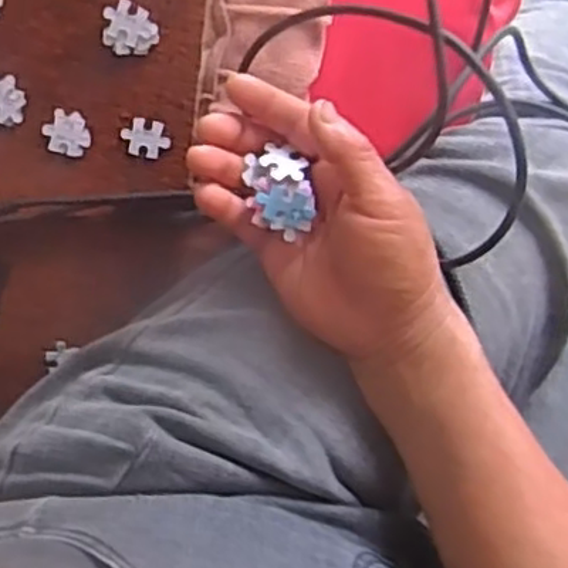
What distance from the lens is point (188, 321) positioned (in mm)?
443

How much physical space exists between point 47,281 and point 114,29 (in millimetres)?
150

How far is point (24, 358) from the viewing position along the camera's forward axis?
0.51 m

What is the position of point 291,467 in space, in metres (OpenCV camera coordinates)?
(0.003, 0.089, 0.411)

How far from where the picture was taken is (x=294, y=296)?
436 mm

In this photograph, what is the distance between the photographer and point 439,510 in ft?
1.33

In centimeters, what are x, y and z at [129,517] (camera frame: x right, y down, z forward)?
(-7.0, 10.5, 37.8)

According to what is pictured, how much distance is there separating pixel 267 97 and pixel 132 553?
226mm

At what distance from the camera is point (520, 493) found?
1.258 feet

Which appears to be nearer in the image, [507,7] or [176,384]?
[176,384]

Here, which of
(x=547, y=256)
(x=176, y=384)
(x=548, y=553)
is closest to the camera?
(x=548, y=553)

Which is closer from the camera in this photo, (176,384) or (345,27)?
(176,384)

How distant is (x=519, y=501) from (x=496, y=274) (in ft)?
0.43

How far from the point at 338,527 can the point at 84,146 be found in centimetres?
25.3

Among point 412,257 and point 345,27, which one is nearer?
point 412,257

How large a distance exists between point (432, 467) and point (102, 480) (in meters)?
0.15

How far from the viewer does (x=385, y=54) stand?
0.51 m

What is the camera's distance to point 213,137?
428 mm

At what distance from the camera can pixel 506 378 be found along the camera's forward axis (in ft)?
1.59

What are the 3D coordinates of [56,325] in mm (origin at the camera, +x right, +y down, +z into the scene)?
(-138, 26, 509)

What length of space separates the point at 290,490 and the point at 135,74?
0.796 feet

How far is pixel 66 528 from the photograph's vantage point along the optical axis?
37.3cm

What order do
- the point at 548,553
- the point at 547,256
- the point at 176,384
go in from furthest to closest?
1. the point at 547,256
2. the point at 176,384
3. the point at 548,553
